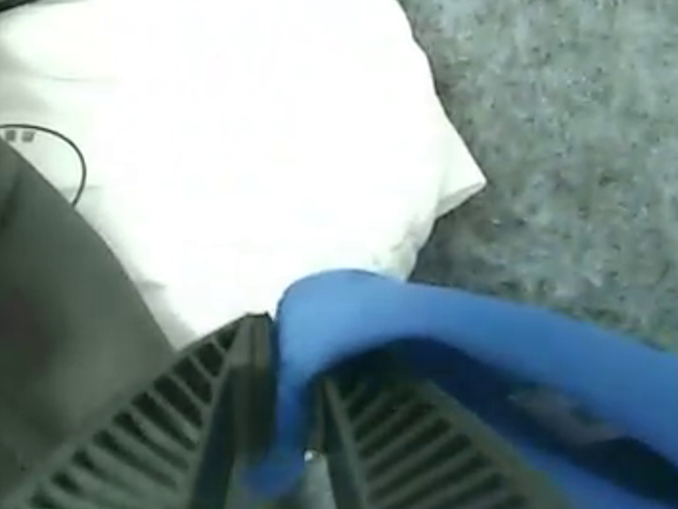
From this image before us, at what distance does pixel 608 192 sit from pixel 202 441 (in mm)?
96

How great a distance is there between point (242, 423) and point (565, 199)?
0.078 m

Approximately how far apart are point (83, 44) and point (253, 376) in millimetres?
68

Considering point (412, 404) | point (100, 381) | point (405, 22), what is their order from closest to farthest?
point (412, 404) < point (100, 381) < point (405, 22)

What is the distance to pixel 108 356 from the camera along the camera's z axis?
0.130 meters

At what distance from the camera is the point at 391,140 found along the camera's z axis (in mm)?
144

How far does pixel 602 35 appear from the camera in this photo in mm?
162

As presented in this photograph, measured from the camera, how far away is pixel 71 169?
0.143 meters

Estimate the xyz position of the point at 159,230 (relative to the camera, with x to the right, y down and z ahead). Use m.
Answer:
(-0.030, -0.004, 0.144)

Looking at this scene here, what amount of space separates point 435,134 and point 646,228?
0.046m

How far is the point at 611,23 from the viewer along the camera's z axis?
0.162 metres

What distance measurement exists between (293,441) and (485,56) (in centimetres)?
8.1

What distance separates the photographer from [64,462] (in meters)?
0.092

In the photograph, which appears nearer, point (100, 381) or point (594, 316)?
point (100, 381)

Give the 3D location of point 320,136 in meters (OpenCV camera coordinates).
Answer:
(-0.003, -0.020, 0.145)

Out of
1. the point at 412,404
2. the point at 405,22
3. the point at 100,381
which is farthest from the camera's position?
the point at 405,22

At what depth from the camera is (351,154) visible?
145 millimetres

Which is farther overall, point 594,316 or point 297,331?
point 594,316

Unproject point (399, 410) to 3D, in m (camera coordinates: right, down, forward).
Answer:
(0.007, 0.019, 0.105)

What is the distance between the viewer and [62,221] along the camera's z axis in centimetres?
13.2

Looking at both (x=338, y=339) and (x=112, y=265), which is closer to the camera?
(x=338, y=339)

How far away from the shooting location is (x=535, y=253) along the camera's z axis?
0.160 m

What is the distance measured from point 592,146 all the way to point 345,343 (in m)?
0.072
